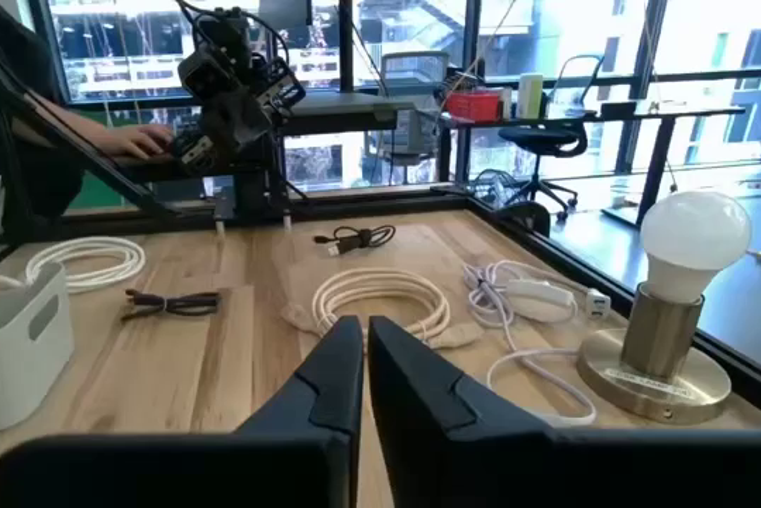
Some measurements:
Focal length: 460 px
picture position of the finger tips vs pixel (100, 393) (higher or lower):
higher
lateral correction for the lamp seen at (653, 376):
right
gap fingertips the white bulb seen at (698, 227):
11.8 in
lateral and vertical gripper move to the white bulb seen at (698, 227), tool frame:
9.1 in right and 1.2 in down
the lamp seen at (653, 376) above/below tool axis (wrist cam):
5.8 in down
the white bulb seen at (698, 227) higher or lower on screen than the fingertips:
higher
